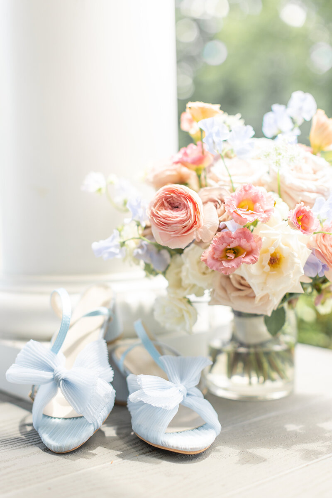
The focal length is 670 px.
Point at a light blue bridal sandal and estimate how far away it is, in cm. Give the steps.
Pixel: (72, 372)
Opposite edges: (54, 451), (91, 287)
Size in the image = √((91 − 54)² + (451 − 287)²) = 168 px
Physical size ≈ 18.3 cm
Depth = focal length × physical size / size in the image = 670 × 18.3 / 168 = 73.0 cm
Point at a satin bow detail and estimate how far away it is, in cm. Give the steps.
Pixel: (69, 382)
Opposite edges: (9, 368), (112, 387)
Size in the image = √((112 − 9)² + (387 − 368)²) = 105 px
Physical size ≈ 11.3 cm
Depth = focal length × physical size / size in the image = 670 × 11.3 / 105 = 72.1 cm
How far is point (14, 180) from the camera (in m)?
0.92
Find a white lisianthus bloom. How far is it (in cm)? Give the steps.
Pixel: (277, 262)
Opposite edges: (267, 313), (286, 222)
Size in the image = √((286 − 267)² + (313 − 222)²) = 93 px
Physical size ≈ 9.7 cm
Depth = focal length × physical size / size in the image = 670 × 9.7 / 93 = 69.9 cm
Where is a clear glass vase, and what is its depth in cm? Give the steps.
Pixel: (252, 359)
Opposite edges: (211, 391), (296, 327)
Size in the image = √((296 − 211)² + (391 − 327)²) = 106 px
Physical size ≈ 13.3 cm
Depth = focal length × physical size / size in the image = 670 × 13.3 / 106 = 84.1 cm
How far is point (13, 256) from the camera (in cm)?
94.1
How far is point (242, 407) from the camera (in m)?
0.83
